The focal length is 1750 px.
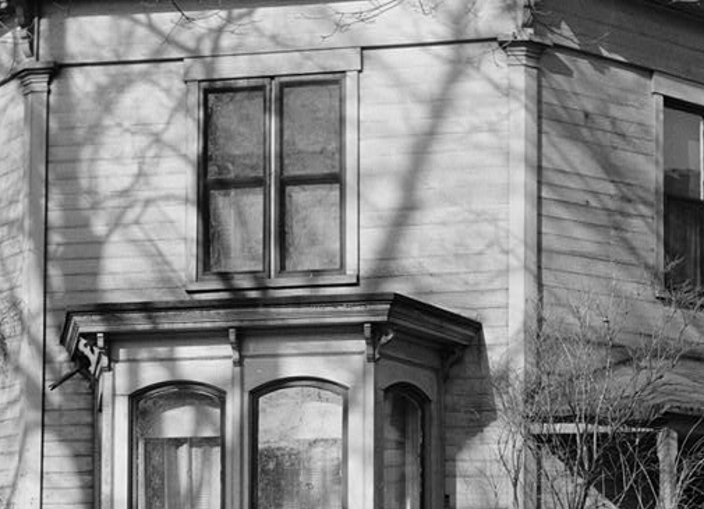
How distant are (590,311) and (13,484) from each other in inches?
187

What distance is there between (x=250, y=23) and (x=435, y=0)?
1460 mm

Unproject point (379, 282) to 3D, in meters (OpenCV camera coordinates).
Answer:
(0.21, 0.21, 13.47)

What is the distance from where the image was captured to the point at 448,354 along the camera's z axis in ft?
43.8

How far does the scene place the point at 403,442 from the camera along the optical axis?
42.6 feet

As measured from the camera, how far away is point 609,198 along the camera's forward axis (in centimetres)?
1393

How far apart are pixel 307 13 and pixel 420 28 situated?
0.89 m

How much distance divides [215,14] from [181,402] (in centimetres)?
314

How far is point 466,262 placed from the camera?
44.2 ft

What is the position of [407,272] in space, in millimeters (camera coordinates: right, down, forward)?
(428, 140, 13479)

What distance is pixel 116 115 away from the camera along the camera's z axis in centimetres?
1400

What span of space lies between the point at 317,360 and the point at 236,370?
0.60m

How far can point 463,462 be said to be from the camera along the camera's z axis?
13.3m

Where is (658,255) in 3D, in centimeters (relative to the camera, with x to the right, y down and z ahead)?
(245, 1, 1405)

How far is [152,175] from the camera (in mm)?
13878

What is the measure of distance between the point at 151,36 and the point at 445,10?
7.67ft

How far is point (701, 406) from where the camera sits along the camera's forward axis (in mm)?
12603

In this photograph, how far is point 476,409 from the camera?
13.3 meters
